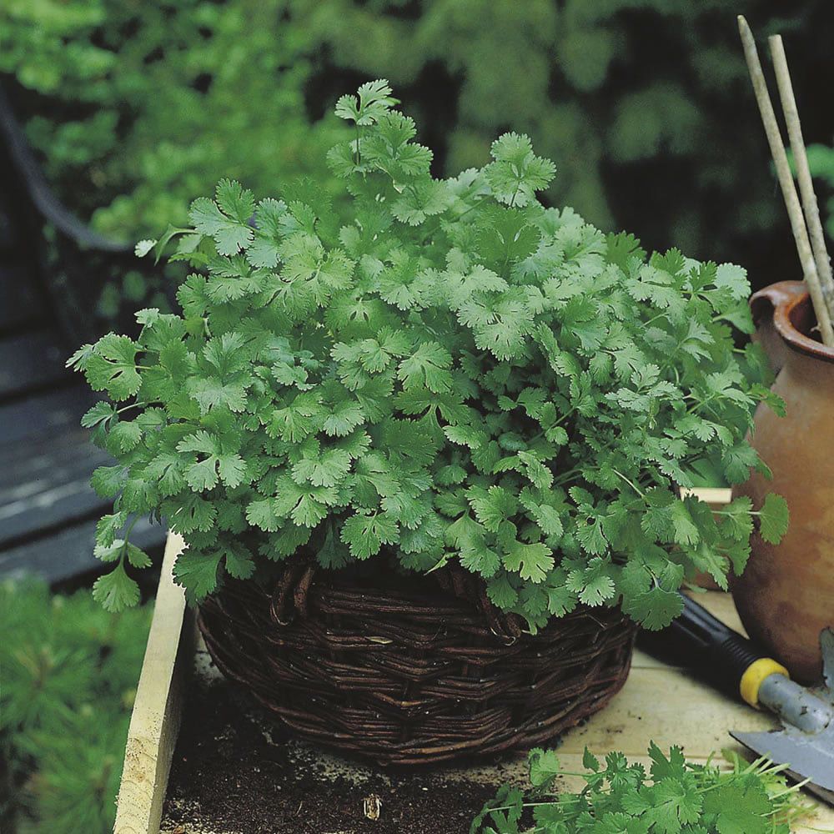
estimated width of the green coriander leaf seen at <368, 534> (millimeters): 31
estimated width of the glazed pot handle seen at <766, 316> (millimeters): 28
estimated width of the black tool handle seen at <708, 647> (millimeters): 36
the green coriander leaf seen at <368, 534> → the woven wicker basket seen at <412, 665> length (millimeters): 101
